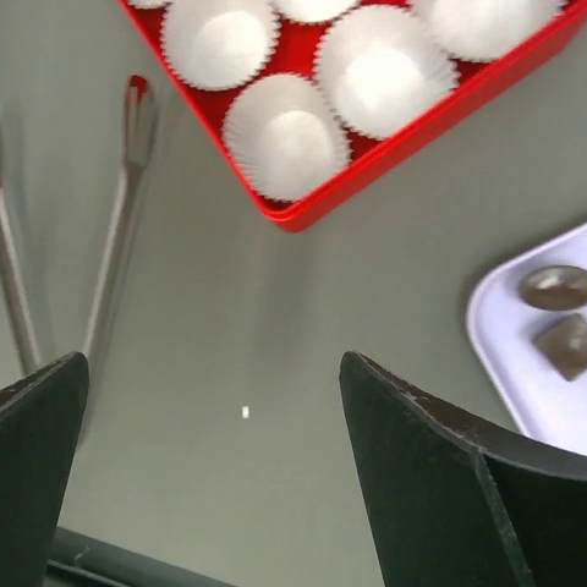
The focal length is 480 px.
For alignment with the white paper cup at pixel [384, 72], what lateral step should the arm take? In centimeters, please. It comes to 10 cm to the right.
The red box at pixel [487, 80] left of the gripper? no
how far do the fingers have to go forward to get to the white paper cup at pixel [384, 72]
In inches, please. Around 8 in to go.
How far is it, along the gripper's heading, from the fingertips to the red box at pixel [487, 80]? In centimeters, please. Still 15 cm.
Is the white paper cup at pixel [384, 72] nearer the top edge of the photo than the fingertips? Yes.
